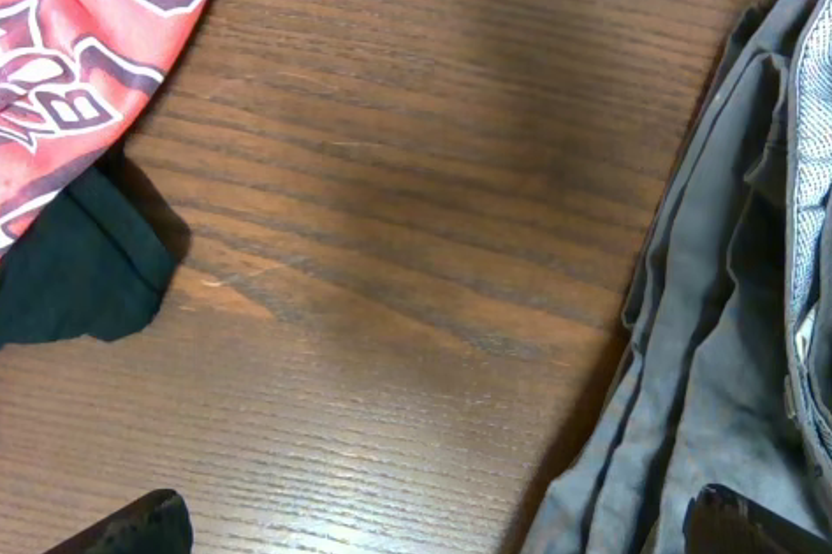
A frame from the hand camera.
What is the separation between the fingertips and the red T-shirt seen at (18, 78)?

Around 210 mm.

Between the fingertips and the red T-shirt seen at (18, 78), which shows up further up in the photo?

The red T-shirt seen at (18, 78).

